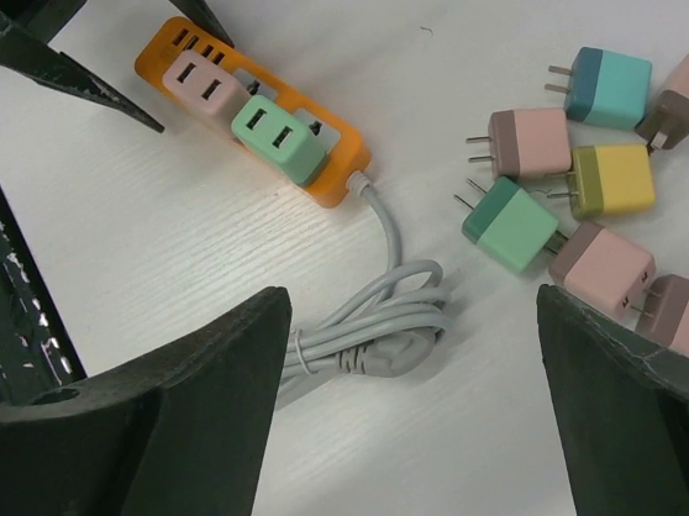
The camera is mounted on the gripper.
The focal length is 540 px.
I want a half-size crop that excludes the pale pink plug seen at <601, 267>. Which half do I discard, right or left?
right
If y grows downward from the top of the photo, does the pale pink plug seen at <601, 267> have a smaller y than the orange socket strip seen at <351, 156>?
no
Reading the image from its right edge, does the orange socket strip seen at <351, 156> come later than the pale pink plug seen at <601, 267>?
yes
